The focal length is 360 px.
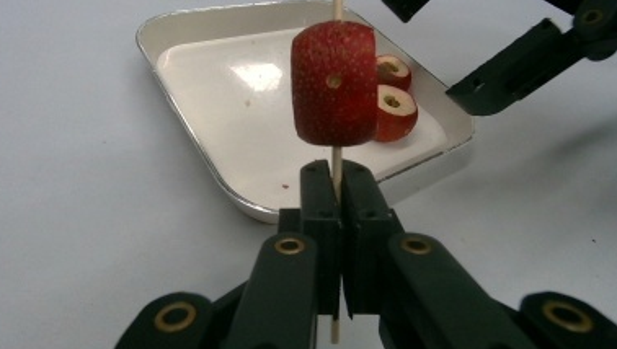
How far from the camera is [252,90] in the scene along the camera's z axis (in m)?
0.195

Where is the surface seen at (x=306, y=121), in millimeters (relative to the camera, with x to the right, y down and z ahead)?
(-1, -12, 82)

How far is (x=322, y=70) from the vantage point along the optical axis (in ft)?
0.250

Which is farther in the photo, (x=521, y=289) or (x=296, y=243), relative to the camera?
(x=521, y=289)

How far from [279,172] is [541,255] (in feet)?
0.421

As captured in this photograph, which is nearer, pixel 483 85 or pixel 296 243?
pixel 296 243

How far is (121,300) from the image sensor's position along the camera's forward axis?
11.5cm

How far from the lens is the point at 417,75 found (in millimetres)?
222

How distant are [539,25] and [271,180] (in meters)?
0.116

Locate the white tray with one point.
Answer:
(193, 36)

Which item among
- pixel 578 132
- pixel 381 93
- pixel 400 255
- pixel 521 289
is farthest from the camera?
pixel 578 132

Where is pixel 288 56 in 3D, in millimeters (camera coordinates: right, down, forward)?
(-13, -76, 225)

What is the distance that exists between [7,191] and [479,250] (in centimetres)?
19.6

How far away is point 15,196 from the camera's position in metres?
0.129

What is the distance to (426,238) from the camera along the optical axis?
2.80 inches

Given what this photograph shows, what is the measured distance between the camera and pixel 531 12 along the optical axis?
15.48 inches

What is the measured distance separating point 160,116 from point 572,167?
24.0cm

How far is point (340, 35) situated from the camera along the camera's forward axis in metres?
0.076
